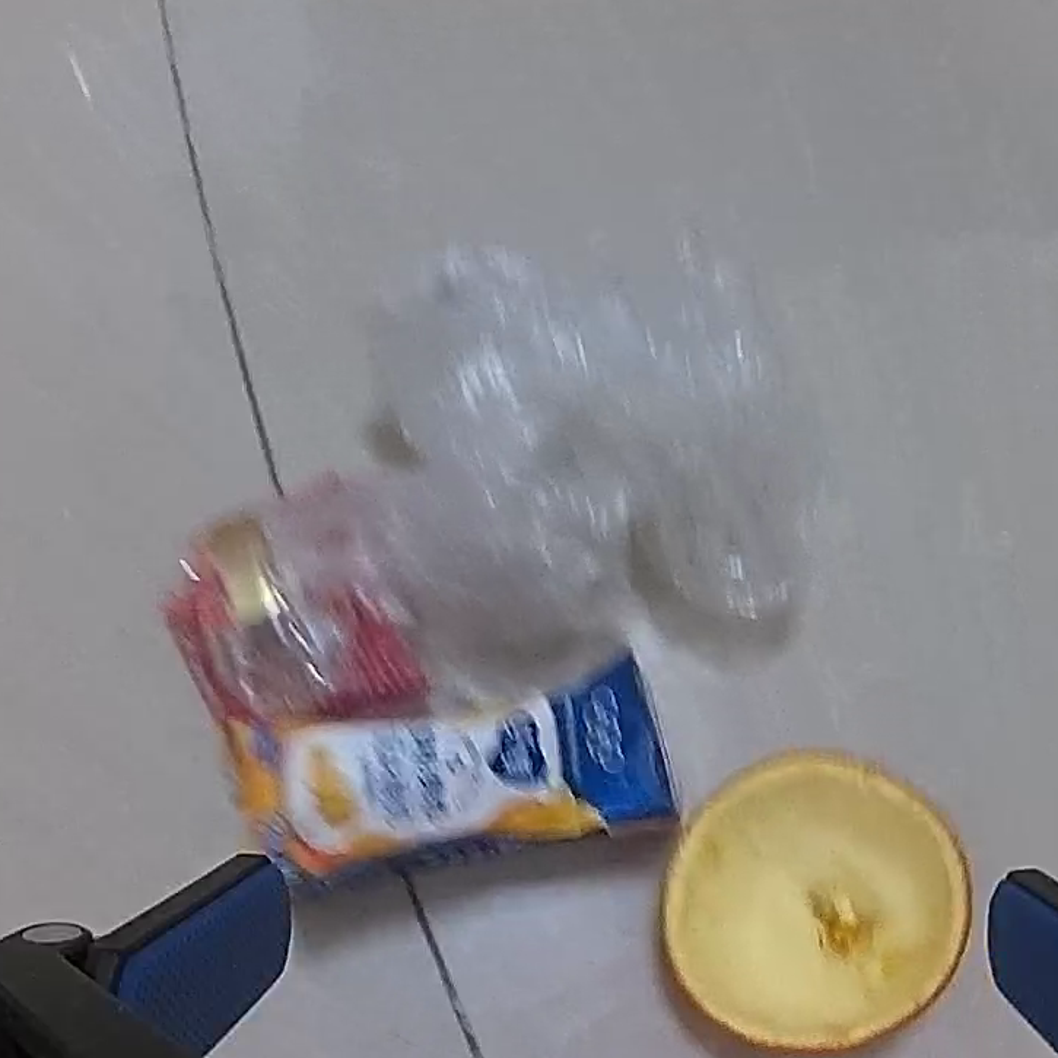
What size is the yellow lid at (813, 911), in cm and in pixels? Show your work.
True span ≈ 8.1 cm
Endpoints: (741, 1037), (890, 777)
Span in the image = sqrt((890 - 741)^2 + (1037 - 777)^2) = 300 px
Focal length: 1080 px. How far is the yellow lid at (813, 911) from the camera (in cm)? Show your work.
Distance from the camera = focal length * true span / span in the image = 1080 * 8.1 / 300 = 29.2 cm
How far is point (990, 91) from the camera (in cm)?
44.8
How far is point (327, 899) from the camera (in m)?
0.29
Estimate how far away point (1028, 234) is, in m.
0.41
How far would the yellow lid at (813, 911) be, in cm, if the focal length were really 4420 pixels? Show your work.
Distance from the camera = focal length * true span / span in the image = 4420 * 8.1 / 300 = 119.3 cm
